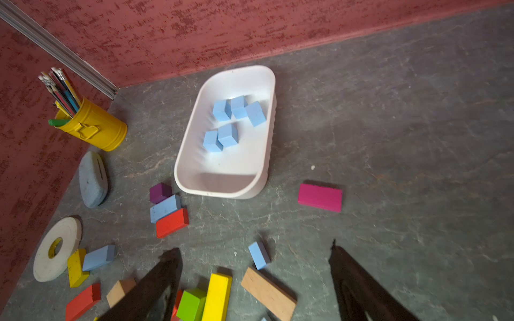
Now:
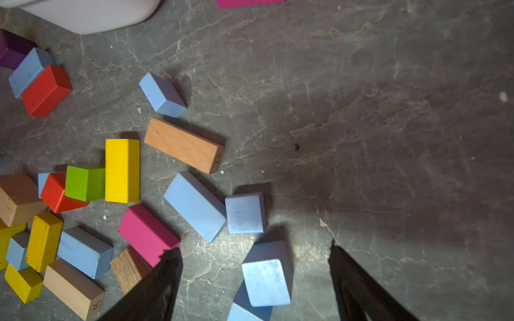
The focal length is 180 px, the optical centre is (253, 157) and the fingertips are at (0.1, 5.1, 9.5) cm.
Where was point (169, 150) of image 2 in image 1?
[258, 296]
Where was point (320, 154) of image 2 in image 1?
out of view
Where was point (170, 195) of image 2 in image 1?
out of view
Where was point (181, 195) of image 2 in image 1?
out of view
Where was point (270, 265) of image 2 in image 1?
out of view
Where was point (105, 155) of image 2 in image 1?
[209, 285]
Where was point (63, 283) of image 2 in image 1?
out of view
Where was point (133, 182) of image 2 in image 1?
[224, 313]
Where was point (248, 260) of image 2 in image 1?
out of view
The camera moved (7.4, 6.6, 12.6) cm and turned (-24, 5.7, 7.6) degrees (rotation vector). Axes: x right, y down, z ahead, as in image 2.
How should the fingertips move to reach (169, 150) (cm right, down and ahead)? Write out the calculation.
In image 1: (258, 296)
Lens distortion: small
Without the rotation = (258, 296) rotated by (24, -5.7, -7.6) degrees = (251, 200)
Disparity in x = 251 - 169 = 82 px
Pixels from centre = 251 - 253 = -2 px
Depth = (focal length * move right - pixels from centre * move ahead) / disparity = (180 * 7.4 - (-2) * 12.6) / 82 = (1332 - (-25.2)) / 82 = 1357.2 / 82 = 16.6 cm
Right of the camera = (x - centre x) * depth / focal length = (169 - 253) * 16.6 / 180 = -7.7 cm
Down from the camera = (y - centre y) * depth / focal length = (150 - 157) * 16.6 / 180 = -0.6 cm
From the fingertips = (right, down, depth) - fingertips = (-7.7, -0.6, 16.6) - (0.1, 5.1, 9.5) = (-7.8, -5.7, 7.1) cm
Would closing now pinch that exact spot? no
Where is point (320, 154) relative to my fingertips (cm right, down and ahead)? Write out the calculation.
In image 1: out of view, so can't triangulate
Depth by eye ≈ 14.6 cm
Right of the camera = (x - centre x) * depth / focal length = (320 - 253) * 14.6 / 180 = 5.4 cm
Down from the camera = (y - centre y) * depth / focal length = (154 - 157) * 14.6 / 180 = -0.2 cm
From the fingertips = (right, down, depth) - fingertips = (5.4, -0.2, 14.6) - (0.1, 5.1, 9.5) = (5.3, -5.3, 5.1) cm
Would closing now pinch that exact spot? no
